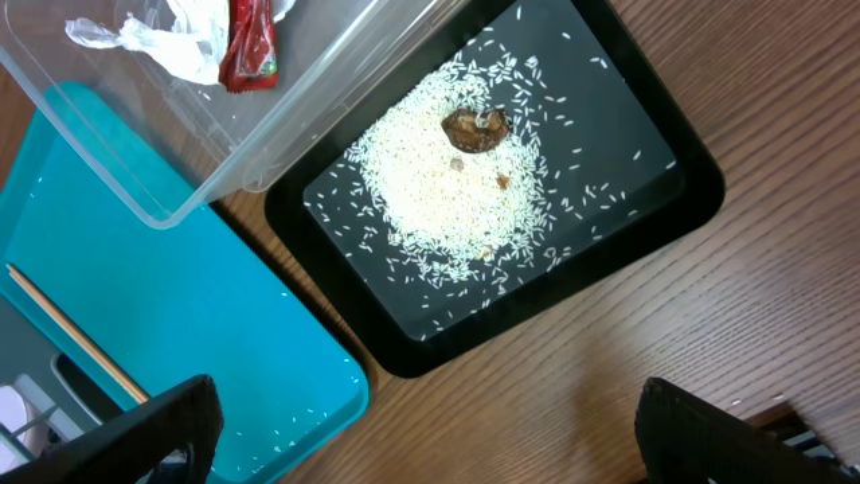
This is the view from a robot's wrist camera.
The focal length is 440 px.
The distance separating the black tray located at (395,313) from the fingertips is 28.7 centimetres.
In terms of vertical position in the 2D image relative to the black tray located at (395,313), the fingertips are further down.
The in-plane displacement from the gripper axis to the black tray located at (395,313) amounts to 2.8 centimetres to the left and 14.4 centimetres down.
